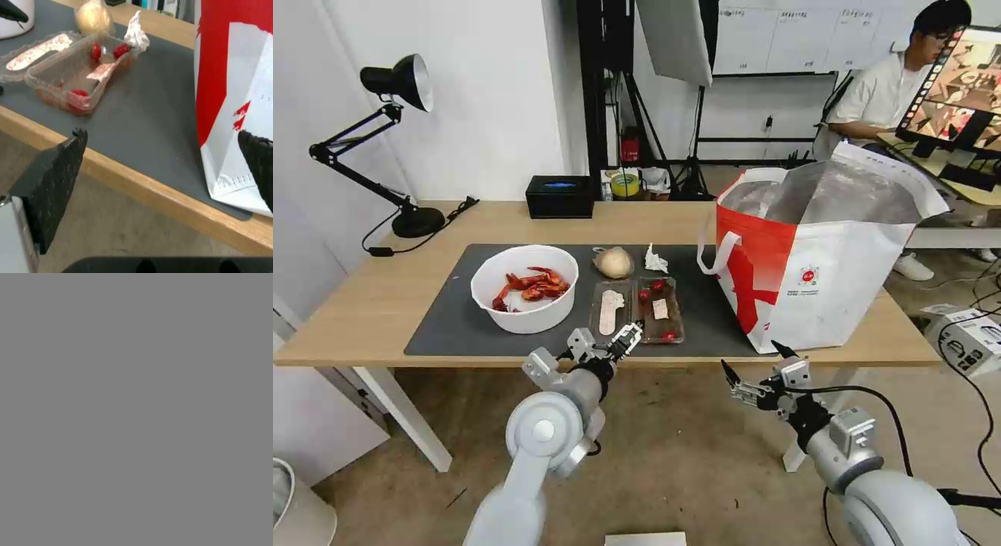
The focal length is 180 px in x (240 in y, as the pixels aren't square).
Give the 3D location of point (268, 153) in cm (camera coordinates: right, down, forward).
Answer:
(7.0, 0.7, 9.3)

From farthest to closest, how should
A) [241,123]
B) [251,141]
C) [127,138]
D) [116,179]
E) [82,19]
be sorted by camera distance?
1. [82,19]
2. [127,138]
3. [116,179]
4. [241,123]
5. [251,141]

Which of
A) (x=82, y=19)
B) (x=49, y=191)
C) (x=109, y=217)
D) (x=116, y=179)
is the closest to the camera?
(x=49, y=191)

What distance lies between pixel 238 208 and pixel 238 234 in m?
0.022

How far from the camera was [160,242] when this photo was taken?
36.56 inches

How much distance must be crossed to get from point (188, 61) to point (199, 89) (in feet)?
0.855

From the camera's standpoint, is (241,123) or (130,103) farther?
(130,103)

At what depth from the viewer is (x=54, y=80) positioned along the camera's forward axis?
28.9 centimetres

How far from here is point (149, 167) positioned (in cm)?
22.6

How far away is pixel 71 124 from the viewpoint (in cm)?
25.8

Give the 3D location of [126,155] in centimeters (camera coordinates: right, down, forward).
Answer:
(-1.2, 1.8, 23.6)

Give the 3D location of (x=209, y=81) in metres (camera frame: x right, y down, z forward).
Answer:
(0.080, -0.044, 0.195)

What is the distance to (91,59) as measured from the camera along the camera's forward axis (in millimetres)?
357

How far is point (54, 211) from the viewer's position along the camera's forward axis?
0.288 ft

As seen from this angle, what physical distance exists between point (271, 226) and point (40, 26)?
1.718ft

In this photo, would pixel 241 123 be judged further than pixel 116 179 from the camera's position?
No

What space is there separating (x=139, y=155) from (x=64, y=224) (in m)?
0.827

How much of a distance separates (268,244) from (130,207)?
0.903 m

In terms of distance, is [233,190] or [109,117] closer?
[233,190]

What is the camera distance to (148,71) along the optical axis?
15.15 inches

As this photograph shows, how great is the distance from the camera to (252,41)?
145mm

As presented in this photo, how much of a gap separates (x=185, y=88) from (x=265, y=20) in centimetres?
22.8

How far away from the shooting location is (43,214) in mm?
80
